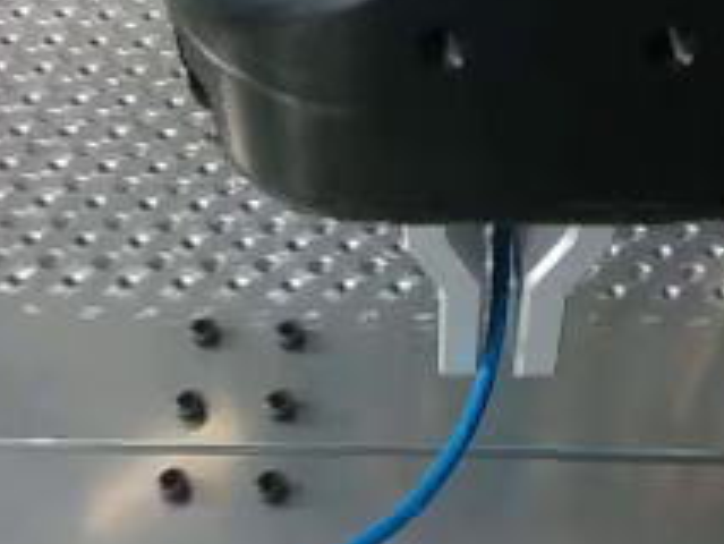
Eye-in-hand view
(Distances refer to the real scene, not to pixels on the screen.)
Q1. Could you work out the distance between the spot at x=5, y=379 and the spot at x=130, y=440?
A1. Best guess: 5.3 centimeters.

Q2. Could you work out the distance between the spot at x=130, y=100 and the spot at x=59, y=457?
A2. Best guess: 17.7 centimeters.

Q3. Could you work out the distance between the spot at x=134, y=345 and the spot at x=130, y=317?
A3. Best guess: 1.2 centimeters.

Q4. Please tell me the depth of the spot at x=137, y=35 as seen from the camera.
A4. About 48.1 centimeters from the camera.

